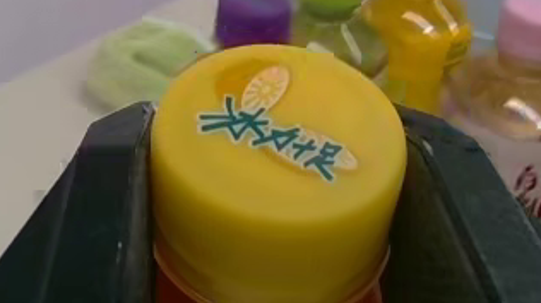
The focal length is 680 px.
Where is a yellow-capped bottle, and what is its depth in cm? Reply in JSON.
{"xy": [415, 14], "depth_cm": 34.5}
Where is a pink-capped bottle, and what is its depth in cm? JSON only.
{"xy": [514, 96], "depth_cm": 31.5}
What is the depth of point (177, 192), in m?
0.078
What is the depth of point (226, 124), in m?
0.084
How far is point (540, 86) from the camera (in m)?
0.314
